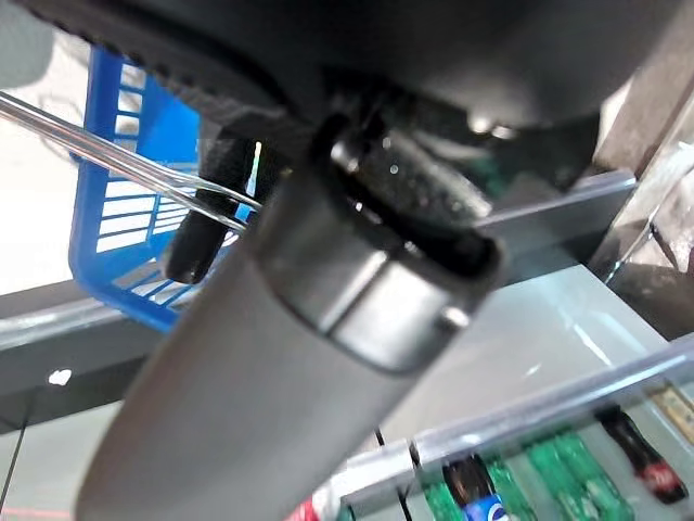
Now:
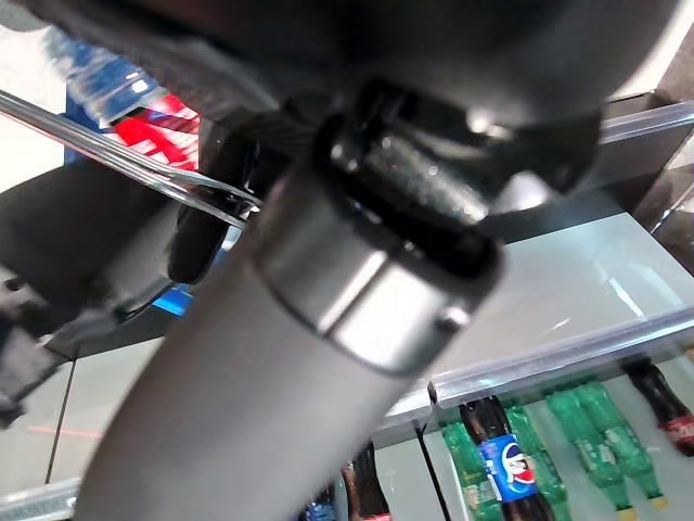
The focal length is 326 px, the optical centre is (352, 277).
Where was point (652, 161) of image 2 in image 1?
[599, 219]
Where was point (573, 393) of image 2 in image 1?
[551, 444]
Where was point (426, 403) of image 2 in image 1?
[409, 466]
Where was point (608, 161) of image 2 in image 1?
[562, 221]
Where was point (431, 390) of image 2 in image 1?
[412, 451]
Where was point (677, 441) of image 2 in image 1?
[654, 489]
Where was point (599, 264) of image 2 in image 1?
[562, 313]
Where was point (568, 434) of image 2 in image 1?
[550, 489]
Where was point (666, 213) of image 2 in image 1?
[617, 264]
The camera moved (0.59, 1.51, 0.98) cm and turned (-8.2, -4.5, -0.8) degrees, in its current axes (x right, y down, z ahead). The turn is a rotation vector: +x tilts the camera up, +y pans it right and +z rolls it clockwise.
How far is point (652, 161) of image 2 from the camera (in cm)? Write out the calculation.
In image 1: (599, 219)
Lens distortion: small
With the camera's turn undone = (599, 219) rotated by (8.2, 4.5, 0.8) degrees = (654, 168)
Disparity in y = 168 − 161 = 7 px, too small to triangulate
Depth by eye ≈ 79.2 cm
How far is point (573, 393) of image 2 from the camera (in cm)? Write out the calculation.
In image 1: (551, 444)
Lens distortion: small
With the camera's turn undone = (551, 444) rotated by (8.2, 4.5, 0.8) degrees = (572, 398)
Disparity in y = 398 − 393 = 5 px, too small to triangulate
Depth by eye ≈ 64.9 cm
